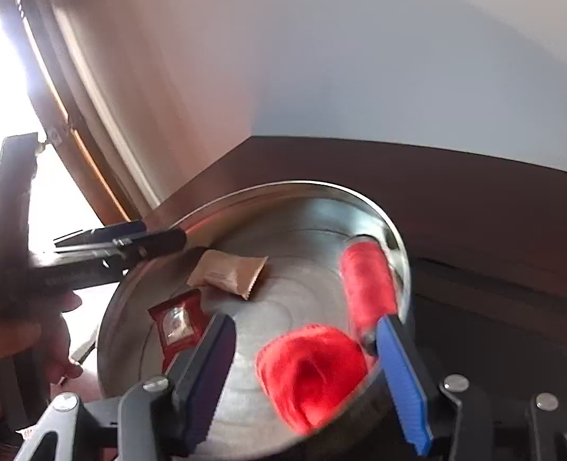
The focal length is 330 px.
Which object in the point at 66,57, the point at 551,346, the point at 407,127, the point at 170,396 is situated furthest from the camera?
the point at 66,57

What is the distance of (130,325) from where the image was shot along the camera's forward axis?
251mm

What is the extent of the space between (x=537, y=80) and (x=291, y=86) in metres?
0.39

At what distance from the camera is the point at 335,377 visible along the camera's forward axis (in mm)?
146

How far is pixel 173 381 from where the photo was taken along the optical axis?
0.08 metres

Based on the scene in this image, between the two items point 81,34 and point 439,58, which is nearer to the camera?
point 439,58

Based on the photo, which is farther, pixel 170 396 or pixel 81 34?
pixel 81 34

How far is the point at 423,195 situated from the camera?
0.32m

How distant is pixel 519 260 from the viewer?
8.30 inches

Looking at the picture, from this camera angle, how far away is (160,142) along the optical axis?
1.01 meters

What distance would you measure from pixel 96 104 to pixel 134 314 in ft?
4.14

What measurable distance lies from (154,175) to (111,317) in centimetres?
111.3

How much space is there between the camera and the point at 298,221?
28.9 cm

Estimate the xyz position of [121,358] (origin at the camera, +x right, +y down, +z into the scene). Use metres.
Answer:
(-0.133, 0.102, 0.225)

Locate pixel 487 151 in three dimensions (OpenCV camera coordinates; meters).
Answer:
(0.266, -0.107, 0.358)

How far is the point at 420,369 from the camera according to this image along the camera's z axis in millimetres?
80

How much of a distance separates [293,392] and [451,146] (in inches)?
15.30

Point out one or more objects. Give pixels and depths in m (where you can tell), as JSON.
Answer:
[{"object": "red thread spool", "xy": [367, 288]}, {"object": "beige snack packet", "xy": [229, 275], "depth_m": 0.279}, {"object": "round metal tin", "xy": [129, 301], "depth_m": 0.260}, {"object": "red snack packet", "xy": [176, 323], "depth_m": 0.243}]
